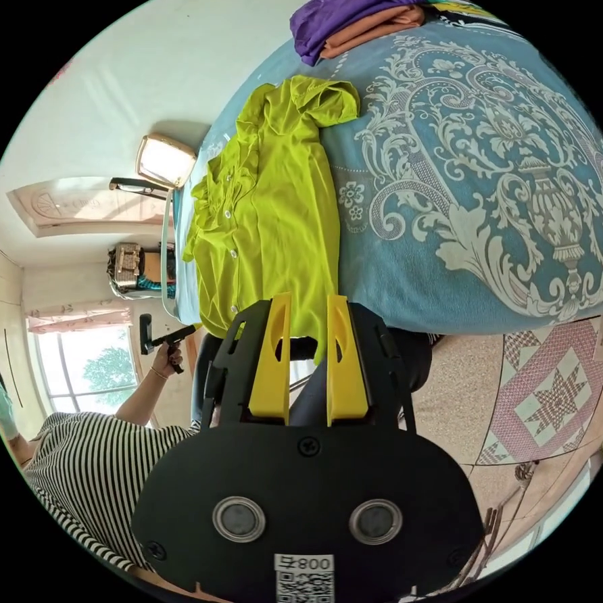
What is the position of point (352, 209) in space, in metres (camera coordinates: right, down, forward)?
(0.077, -0.139, 0.263)

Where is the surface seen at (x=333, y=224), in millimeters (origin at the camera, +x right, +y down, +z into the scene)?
(49, -119, 274)

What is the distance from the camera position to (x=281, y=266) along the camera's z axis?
381mm

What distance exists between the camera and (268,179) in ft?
1.323

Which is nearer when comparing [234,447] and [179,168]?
[234,447]

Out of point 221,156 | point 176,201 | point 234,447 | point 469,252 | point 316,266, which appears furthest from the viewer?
point 176,201

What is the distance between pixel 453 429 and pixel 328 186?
1.146 metres

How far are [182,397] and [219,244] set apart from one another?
4.126 m

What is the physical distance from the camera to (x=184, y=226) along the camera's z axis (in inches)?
42.84

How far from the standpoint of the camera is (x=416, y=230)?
0.198 m

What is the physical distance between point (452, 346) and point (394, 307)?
2.388ft

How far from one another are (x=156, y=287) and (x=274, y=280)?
10.315 ft

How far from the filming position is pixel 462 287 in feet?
0.542

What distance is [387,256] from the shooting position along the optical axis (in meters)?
0.230

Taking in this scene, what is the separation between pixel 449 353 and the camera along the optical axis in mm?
677

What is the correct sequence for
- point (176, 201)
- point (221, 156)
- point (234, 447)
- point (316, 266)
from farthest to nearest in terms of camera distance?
point (176, 201) → point (221, 156) → point (316, 266) → point (234, 447)

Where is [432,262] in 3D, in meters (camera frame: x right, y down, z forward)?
(0.153, -0.046, 0.188)

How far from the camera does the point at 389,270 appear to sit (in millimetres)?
229

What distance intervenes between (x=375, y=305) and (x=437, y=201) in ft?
0.525

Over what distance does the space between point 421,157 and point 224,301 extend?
58.5 cm

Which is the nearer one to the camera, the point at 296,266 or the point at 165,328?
the point at 296,266

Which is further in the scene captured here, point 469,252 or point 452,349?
point 452,349

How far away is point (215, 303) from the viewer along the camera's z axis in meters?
0.621
